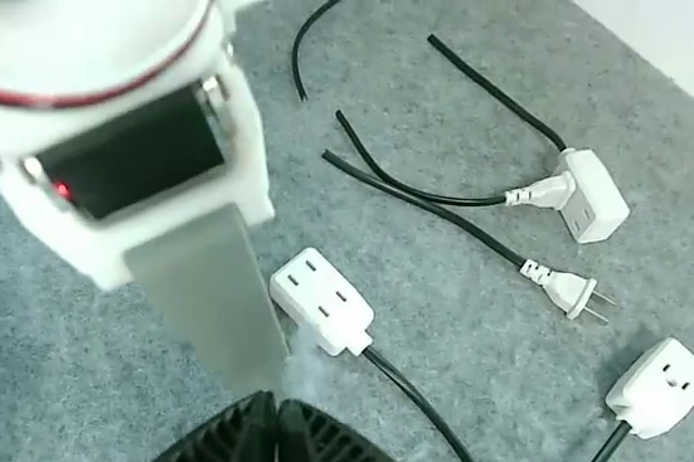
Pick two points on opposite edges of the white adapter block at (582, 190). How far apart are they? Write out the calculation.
True size ~ 5.5 cm
Opposite edges: (562, 153), (608, 235)
Size in the image = sqrt((608 - 562)**2 + (235 - 153)**2) = 94 px
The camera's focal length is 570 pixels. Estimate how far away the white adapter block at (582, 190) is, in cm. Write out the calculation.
Depth = focal length * true size / size in the image = 570 * 5.5 / 94 = 33.4 cm
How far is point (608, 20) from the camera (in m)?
0.429
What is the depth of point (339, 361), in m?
0.281
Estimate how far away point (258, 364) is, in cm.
14.7
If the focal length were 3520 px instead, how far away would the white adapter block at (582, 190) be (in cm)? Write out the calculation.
Depth = focal length * true size / size in the image = 3520 * 5.5 / 94 = 206.0 cm
